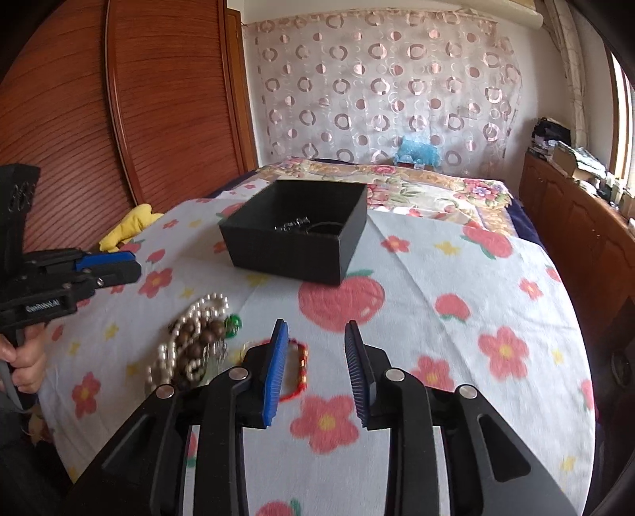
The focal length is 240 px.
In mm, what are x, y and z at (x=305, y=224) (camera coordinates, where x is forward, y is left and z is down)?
(302, 14, -53)

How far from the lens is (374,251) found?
27.0 cm

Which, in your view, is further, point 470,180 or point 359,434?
point 470,180

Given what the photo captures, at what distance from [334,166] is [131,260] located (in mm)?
1385

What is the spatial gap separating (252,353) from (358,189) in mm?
244

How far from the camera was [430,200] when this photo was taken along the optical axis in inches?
38.99

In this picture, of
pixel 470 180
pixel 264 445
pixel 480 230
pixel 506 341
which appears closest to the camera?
pixel 264 445

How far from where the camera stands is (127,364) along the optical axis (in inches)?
6.70

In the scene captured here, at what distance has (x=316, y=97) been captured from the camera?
1731 mm

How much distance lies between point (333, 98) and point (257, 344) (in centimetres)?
211.9

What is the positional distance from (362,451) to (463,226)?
30.6 centimetres

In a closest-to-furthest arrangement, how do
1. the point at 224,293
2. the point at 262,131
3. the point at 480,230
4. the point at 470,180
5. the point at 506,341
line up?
1. the point at 506,341
2. the point at 224,293
3. the point at 480,230
4. the point at 470,180
5. the point at 262,131

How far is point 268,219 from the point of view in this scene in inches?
12.34

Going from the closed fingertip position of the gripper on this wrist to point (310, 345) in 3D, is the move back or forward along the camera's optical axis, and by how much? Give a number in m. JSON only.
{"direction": "forward", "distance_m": 0.056}

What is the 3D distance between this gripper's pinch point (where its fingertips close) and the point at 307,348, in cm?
6.1

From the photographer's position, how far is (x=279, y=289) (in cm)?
23.8

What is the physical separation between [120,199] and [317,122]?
1739 mm

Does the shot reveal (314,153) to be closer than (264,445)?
No

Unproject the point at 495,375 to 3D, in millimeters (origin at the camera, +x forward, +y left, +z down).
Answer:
(138, -139, 84)

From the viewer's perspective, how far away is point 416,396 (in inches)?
2.48

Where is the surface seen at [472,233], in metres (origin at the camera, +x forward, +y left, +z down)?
(0.284, -0.213, -0.046)

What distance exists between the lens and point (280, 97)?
1.808 meters

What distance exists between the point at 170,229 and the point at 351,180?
104.6 cm

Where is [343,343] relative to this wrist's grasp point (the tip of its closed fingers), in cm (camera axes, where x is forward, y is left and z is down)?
(5.5, -2.0, 2.2)

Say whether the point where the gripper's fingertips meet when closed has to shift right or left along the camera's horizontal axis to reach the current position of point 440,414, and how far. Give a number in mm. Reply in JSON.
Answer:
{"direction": "right", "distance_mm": 39}

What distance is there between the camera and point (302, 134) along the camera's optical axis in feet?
6.561

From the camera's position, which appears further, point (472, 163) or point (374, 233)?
point (472, 163)
